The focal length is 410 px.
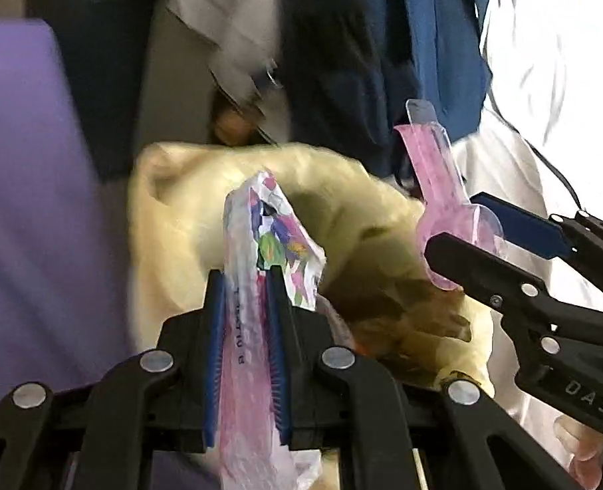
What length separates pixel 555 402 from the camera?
10.8 centimetres

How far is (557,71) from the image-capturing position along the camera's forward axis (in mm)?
659

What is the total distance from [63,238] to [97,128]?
1.929 feet

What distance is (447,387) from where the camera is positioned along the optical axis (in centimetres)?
7.5

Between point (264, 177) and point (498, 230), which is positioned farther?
point (498, 230)

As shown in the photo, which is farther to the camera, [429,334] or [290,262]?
[429,334]

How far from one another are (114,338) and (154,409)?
0.425 ft

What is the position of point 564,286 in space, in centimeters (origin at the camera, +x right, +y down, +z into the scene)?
(35.4, 6.8, 46.3)

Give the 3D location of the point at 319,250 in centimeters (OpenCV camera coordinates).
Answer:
(0.7, 0.2, 16.5)

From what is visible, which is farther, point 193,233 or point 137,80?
point 137,80

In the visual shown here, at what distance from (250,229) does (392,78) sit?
10.33 inches

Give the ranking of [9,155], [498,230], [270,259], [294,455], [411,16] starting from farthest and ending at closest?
[411,16], [9,155], [498,230], [270,259], [294,455]

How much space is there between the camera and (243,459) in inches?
3.58

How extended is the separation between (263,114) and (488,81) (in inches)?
12.74

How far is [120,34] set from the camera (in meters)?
0.550

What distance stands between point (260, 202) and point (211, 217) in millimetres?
101

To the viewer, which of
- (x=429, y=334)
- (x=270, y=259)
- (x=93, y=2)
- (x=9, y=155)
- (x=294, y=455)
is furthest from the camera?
(x=93, y=2)

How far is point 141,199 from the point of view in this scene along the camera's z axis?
0.188 metres

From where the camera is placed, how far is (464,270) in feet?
0.511

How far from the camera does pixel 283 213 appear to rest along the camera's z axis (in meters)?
0.144

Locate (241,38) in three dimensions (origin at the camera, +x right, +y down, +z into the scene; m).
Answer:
(-0.058, -0.213, 0.381)

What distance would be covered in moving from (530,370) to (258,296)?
9.2 cm

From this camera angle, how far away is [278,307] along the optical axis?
0.327 feet
